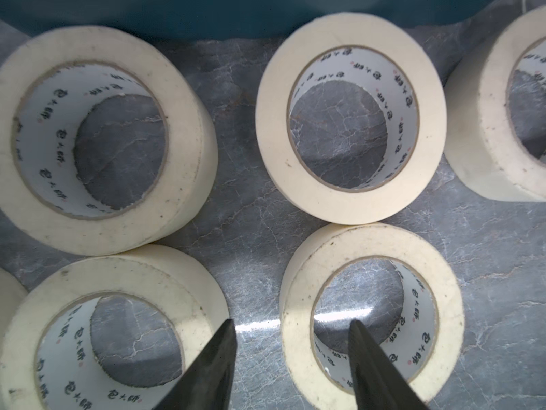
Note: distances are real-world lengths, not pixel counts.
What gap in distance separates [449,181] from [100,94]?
0.26 meters

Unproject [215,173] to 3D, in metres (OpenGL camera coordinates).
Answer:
(-0.039, 0.021, -0.163)

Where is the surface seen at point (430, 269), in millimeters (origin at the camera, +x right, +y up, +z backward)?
(97, -37, -134)

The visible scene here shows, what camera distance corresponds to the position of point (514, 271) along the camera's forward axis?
16.9cm

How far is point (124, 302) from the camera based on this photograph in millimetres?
170

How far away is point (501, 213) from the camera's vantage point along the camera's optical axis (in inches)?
6.62

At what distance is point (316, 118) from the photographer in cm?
16.5

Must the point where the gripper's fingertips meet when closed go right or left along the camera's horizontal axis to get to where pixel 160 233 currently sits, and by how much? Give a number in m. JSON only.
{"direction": "left", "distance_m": 0.072}

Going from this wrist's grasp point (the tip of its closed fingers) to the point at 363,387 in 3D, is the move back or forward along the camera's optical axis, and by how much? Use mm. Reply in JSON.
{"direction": "back", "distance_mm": 21}

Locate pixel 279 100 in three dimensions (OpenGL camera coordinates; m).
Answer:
(0.004, 0.056, -0.130)

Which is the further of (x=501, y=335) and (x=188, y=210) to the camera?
(x=501, y=335)

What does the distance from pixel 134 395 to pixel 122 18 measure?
220 mm

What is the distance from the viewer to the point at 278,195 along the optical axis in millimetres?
167

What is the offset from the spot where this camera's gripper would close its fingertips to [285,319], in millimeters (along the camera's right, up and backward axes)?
(1, -13, -38)

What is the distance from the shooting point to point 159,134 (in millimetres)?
165

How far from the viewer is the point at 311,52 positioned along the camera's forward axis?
0.424 feet

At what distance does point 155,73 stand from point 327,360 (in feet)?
0.64

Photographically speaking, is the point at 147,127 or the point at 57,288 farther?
the point at 147,127

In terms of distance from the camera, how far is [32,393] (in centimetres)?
13.5

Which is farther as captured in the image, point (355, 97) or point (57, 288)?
point (355, 97)

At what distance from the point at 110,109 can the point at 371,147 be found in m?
0.19

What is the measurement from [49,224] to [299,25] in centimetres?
17.9

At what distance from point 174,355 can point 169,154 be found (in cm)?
13.4

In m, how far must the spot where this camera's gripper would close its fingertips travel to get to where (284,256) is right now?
0.07

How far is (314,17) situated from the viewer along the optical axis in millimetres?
134
